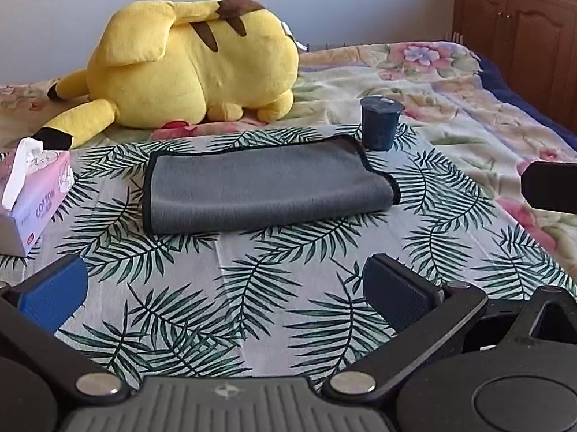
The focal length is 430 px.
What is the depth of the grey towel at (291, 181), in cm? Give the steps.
Real size ≈ 29.2 cm
Opposite edges: (144, 196), (385, 173)
Apparent size = √((385 − 144)² + (196 − 173)²) = 242 px
Distance from the camera = focal length × real size / apparent size = 430 × 29.2 / 242 = 51.9 cm
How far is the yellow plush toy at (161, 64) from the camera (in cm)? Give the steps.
Real size ≈ 21.7 cm
Opposite edges: (153, 0), (169, 122)
Apparent size = √((169 − 153)² + (122 − 0)²) = 123 px
Distance from the camera = focal length × real size / apparent size = 430 × 21.7 / 123 = 75.9 cm
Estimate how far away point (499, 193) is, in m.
0.534
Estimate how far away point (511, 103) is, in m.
0.841
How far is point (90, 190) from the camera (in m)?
0.538
